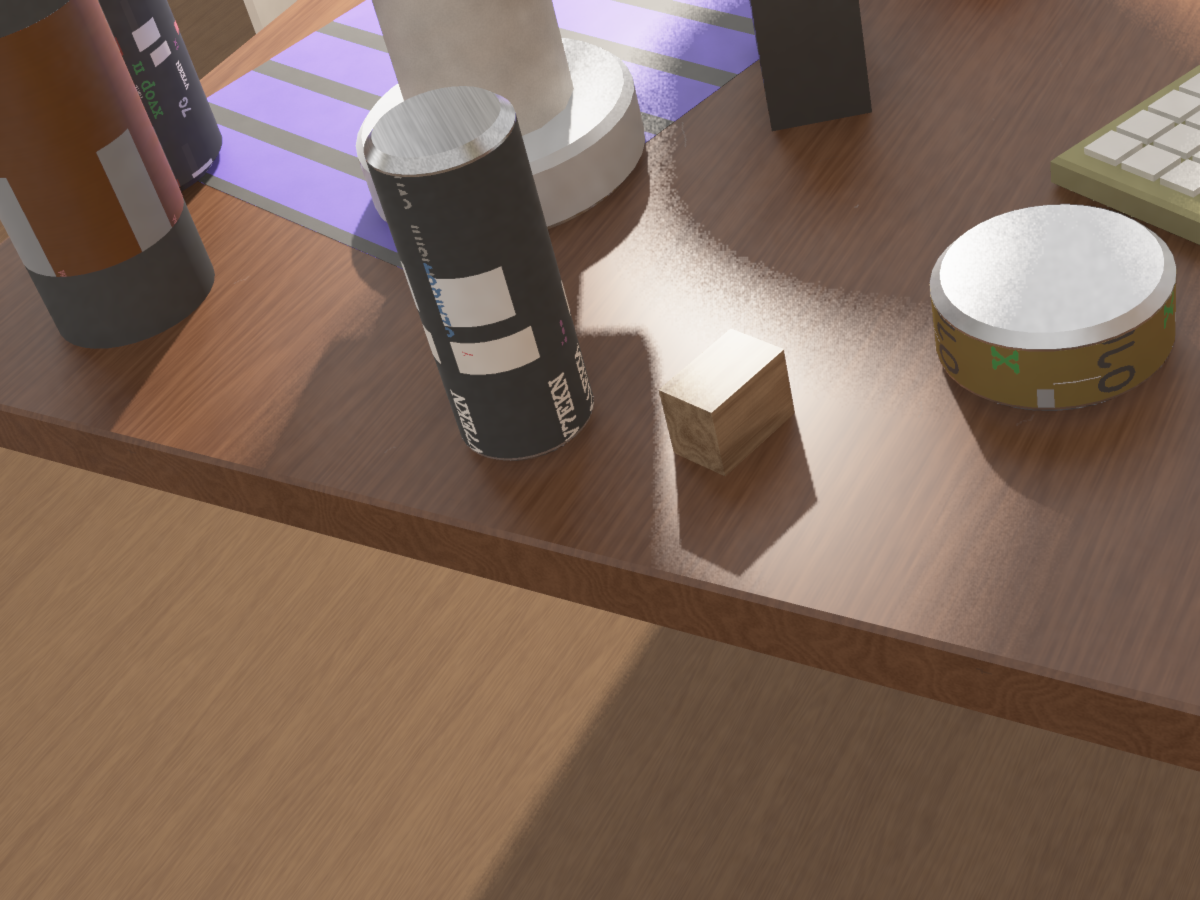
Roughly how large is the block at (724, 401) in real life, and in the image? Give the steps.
True size ≈ 5.4 cm
Opposite edges: (673, 449), (783, 349)
Size in the image = √((783 - 673)² + (449 - 349)²) = 149 px
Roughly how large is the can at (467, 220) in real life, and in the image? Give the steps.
True size ≈ 13.9 cm
Opposite edges: (425, 92), (546, 454)
Size in the image = √((546 - 425)² + (454 - 92)²) = 382 px
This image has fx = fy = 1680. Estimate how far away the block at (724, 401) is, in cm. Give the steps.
Distance from the camera = focal length × true size / size in the image = 1680 × 5.4 / 149 = 60.9 cm
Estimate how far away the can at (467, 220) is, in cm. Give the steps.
Distance from the camera = focal length × true size / size in the image = 1680 × 13.9 / 382 = 61.1 cm
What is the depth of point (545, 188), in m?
0.73
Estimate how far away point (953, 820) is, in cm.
130.8
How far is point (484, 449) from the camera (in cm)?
62.9
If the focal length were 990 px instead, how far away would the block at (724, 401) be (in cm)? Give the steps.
Distance from the camera = focal length × true size / size in the image = 990 × 5.4 / 149 = 35.9 cm
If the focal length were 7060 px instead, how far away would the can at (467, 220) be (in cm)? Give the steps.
Distance from the camera = focal length × true size / size in the image = 7060 × 13.9 / 382 = 256.9 cm
